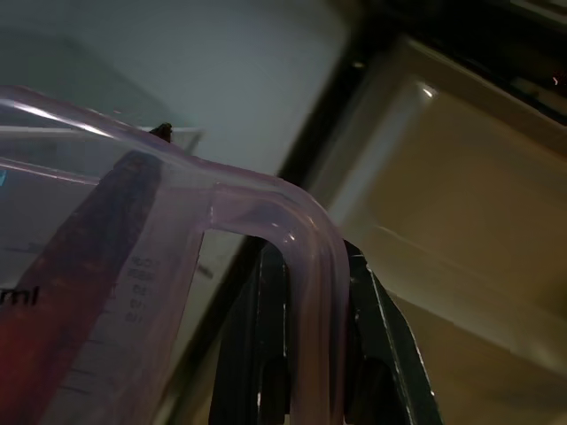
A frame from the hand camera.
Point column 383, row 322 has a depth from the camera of 7 cm.
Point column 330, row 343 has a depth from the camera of 8 cm.
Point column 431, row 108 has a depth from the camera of 39 cm.
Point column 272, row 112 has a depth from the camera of 42 cm.
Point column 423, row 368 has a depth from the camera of 6 cm.
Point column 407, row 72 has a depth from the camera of 37 cm.
